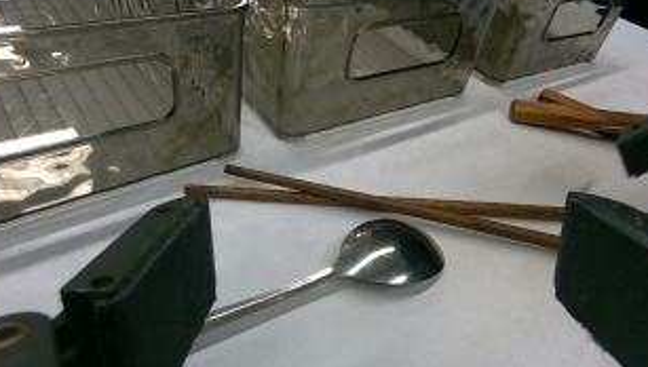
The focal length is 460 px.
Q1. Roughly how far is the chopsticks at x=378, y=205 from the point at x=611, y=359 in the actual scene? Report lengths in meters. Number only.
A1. 0.11

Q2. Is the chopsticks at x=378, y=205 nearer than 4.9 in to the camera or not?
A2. No

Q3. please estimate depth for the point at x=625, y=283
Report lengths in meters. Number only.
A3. 0.07

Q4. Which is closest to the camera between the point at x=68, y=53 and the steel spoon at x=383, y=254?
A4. point at x=68, y=53

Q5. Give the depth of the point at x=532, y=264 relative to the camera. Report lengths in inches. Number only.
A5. 8

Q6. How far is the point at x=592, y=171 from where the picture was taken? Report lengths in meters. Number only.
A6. 0.27

